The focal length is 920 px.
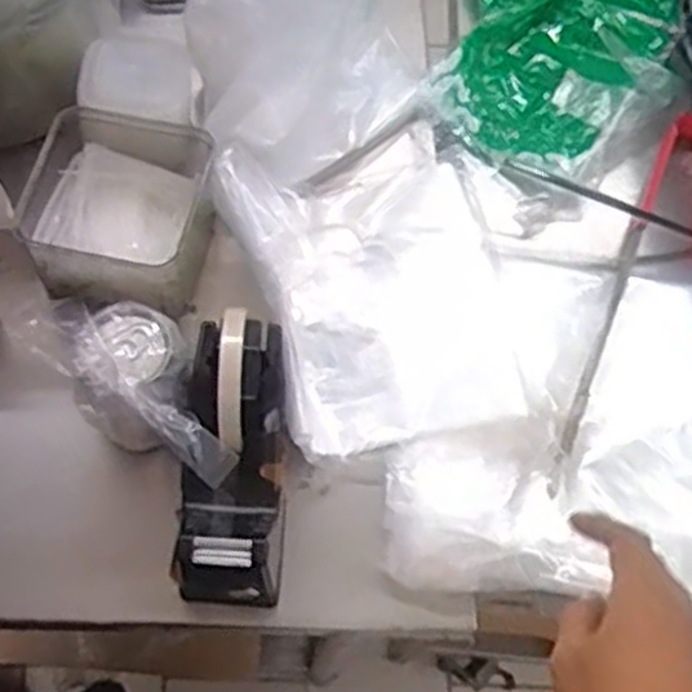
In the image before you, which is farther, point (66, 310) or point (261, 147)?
point (261, 147)

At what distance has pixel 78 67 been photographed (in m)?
0.66

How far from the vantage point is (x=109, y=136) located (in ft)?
2.12

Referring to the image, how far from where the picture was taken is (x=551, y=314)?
682mm

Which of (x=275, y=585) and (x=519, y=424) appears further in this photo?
(x=519, y=424)

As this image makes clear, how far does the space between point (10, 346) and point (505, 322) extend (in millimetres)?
351

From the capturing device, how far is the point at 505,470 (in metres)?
0.62

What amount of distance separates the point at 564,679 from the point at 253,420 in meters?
0.22

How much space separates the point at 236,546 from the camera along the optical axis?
50.5cm

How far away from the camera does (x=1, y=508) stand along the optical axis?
0.59 m

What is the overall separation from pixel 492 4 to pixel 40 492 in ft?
1.82

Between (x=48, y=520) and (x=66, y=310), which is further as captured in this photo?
(x=48, y=520)

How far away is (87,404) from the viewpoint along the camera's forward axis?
0.53 metres

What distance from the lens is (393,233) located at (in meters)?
0.68

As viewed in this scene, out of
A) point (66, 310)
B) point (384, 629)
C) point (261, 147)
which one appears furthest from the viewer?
point (261, 147)

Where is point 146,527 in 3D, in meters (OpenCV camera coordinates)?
(-0.128, 0.116, 0.585)

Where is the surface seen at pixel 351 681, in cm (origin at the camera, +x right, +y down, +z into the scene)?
(0.5, 49.3, 139.5)

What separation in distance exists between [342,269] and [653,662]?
35.8 centimetres

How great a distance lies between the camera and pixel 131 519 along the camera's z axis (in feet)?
1.93

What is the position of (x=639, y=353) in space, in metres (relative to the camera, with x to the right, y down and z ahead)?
(0.204, 0.004, 0.670)

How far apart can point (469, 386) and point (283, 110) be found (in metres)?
0.23

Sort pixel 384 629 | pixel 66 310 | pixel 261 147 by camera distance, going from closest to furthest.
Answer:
pixel 66 310, pixel 384 629, pixel 261 147

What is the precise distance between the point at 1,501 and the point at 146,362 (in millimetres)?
160
